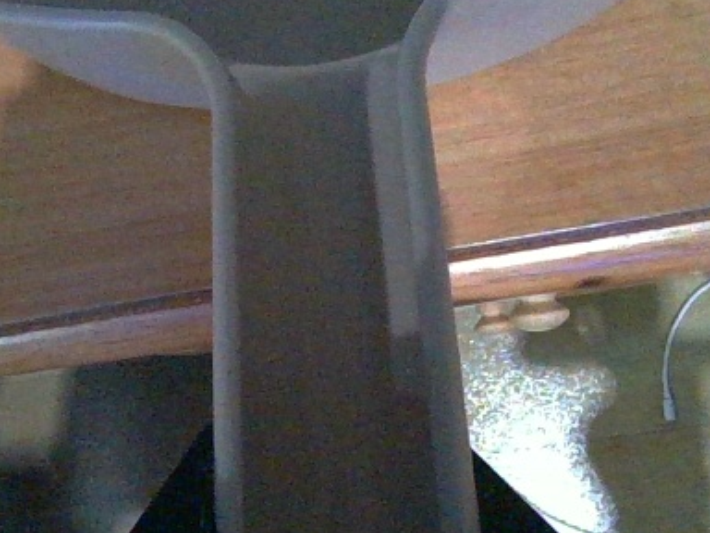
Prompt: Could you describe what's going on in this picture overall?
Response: A greyish, channel-shaped object with raised rims fills the middle of the view and flares out at the top. Behind it is a brown wooden surface with a rounded edge, and below that is a floor with dark shadows and a glaring patch of light. A thin pale cable-like thing curves down at the right side.

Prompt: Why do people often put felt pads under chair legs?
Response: Felt pads help keep chair legs from scratching the floor and make them quieter to slide.

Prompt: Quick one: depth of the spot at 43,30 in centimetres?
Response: 10.7

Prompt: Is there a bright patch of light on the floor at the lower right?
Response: Yes, a very bright one.

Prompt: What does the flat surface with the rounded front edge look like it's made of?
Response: It looks like it's made of brown wood with a visible grain.

